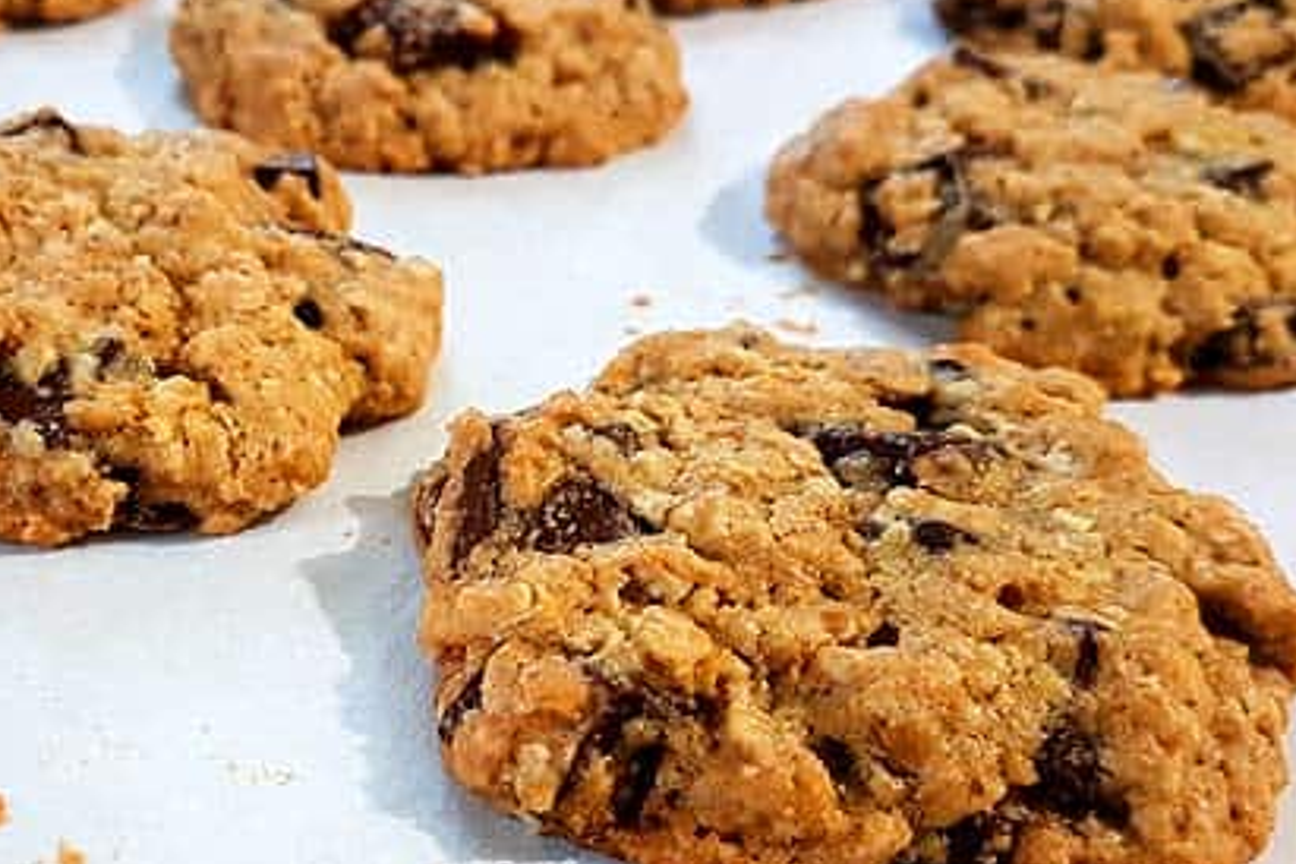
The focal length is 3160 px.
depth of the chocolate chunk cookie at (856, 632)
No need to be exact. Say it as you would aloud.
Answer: Nine inches.
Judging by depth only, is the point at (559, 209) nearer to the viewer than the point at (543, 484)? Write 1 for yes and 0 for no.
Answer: 0
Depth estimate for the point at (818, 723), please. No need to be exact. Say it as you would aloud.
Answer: Nine inches.
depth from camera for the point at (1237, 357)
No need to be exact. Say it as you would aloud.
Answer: Eleven inches.
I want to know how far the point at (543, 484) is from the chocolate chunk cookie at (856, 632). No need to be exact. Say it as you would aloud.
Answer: One inch.
